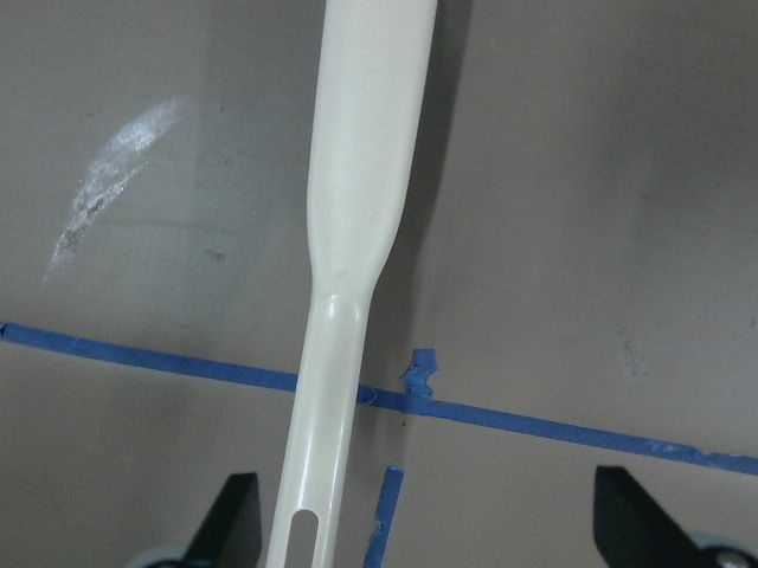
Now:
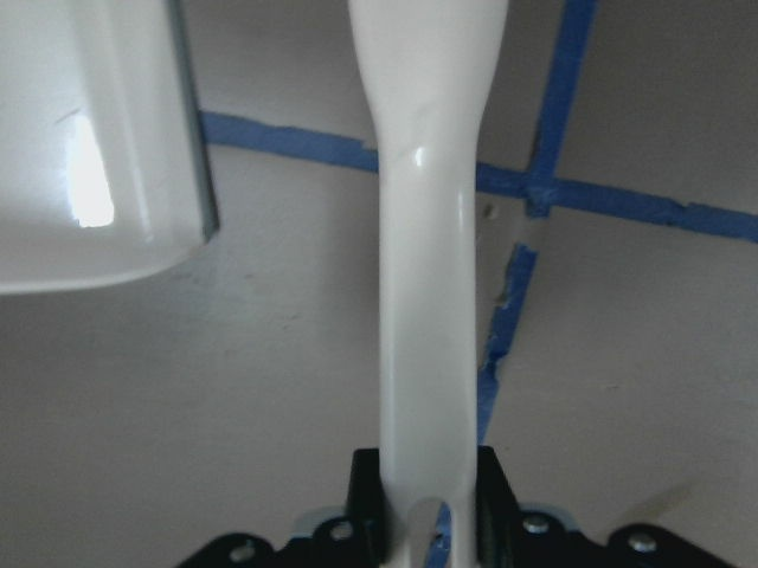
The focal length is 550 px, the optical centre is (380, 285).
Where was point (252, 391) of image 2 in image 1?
out of view
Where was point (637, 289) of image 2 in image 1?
out of view
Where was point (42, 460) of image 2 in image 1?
out of view
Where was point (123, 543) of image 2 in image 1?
out of view
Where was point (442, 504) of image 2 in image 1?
out of view
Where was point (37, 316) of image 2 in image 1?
out of view
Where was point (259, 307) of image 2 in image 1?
out of view
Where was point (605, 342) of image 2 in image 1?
out of view
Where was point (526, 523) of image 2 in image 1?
on the gripper
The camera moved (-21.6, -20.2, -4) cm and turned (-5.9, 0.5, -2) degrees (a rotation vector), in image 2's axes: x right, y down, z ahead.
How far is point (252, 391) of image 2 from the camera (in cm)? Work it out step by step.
In image 1: out of view, so can't triangulate
Estimated depth ≈ 22.2 cm
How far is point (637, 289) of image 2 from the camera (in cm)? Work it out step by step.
In image 1: out of view, so can't triangulate
Estimated depth ≈ 21.0 cm
